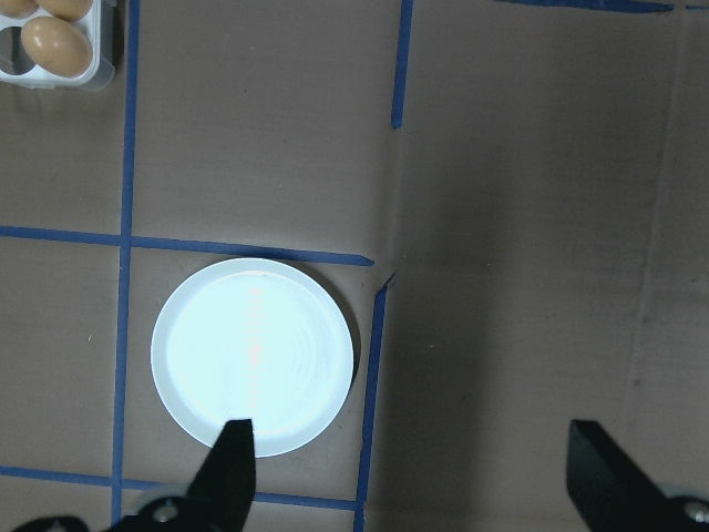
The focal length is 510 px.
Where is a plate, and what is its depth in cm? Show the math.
Pixel: (252, 343)
Endpoints: (153, 333), (351, 377)
Span in the image = sqrt((351 - 153)**2 + (377 - 333)**2) = 203 px
True span ~ 18.7 cm
Depth = focal length * true span / span in the image = 510 * 18.7 / 203 = 47.0 cm
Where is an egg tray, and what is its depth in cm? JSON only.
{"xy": [94, 24], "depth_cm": 42.7}
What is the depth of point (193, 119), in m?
0.460
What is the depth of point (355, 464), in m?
0.487
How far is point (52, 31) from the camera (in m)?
0.408
